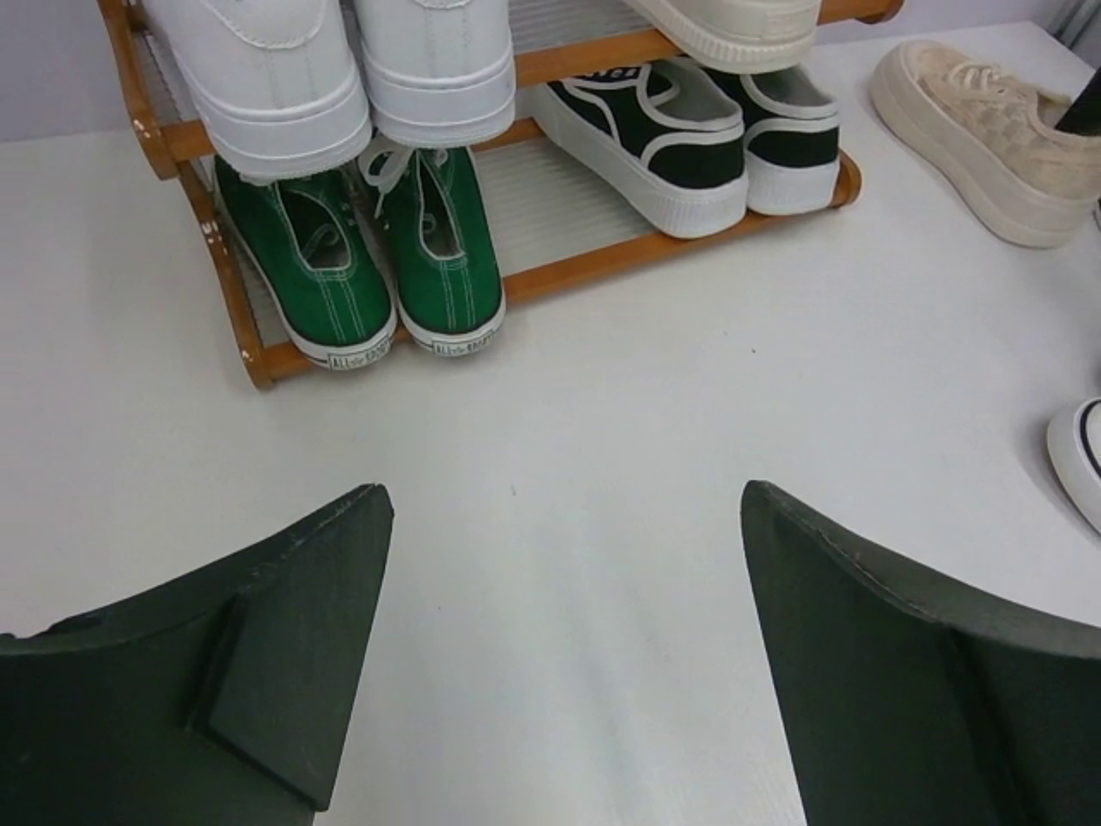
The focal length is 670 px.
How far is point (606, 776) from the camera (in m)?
0.330
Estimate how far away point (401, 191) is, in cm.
42.6
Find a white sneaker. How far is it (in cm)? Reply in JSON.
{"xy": [441, 73], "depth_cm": 30.3}
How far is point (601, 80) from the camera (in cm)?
50.4
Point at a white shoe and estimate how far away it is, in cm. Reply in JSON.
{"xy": [269, 69], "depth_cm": 27.8}
